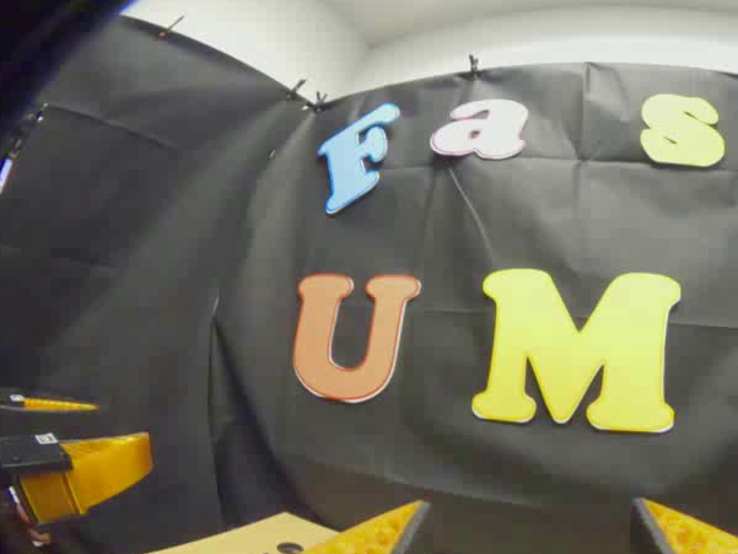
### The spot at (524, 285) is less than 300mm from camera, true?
No.

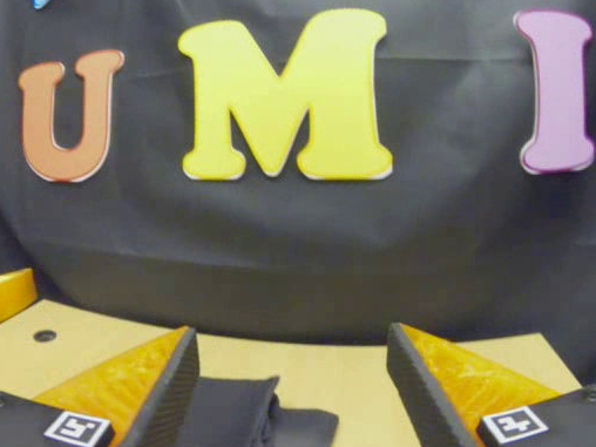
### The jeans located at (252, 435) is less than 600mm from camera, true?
Yes.

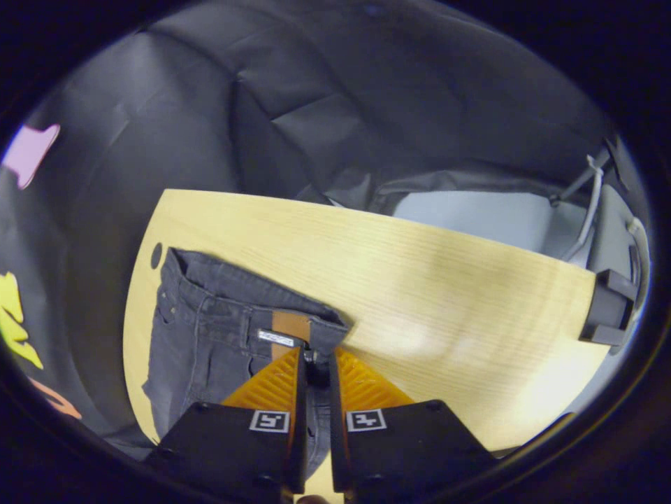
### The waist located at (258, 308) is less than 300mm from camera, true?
Yes.

